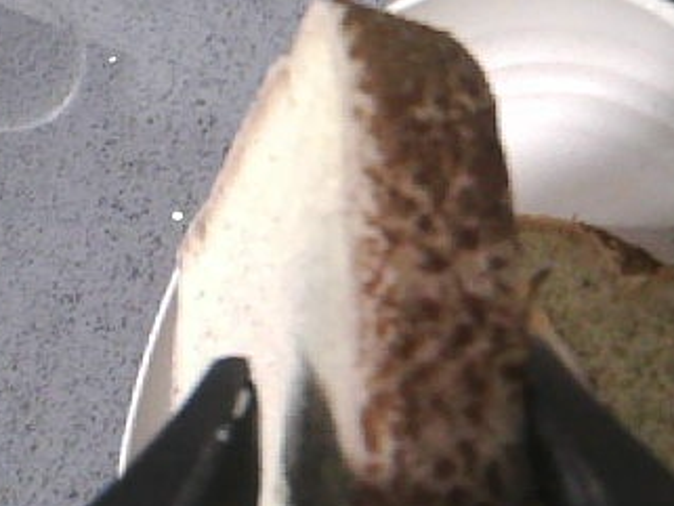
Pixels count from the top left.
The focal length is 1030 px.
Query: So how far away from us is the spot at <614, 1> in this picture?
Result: It's about 17.0 centimeters away.
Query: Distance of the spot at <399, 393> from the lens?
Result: It's about 8.6 centimeters away.
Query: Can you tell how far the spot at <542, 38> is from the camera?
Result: It's roughly 19.8 centimeters from the lens.
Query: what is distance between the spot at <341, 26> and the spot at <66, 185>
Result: The distance is about 30.5 centimeters.
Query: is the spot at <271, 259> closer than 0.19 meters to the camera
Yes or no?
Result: Yes.
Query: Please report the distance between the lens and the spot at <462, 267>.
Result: About 9.1 centimeters from the camera.
